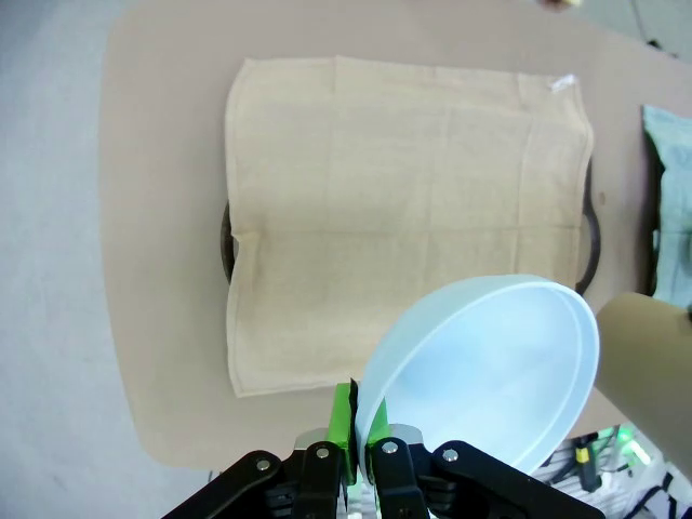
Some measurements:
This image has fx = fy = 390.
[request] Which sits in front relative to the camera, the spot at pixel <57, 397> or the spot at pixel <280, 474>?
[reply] The nearer one is the spot at pixel <280, 474>.
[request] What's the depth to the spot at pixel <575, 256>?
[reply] Maybe 42.8 cm.
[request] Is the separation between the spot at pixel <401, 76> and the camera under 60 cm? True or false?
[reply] True
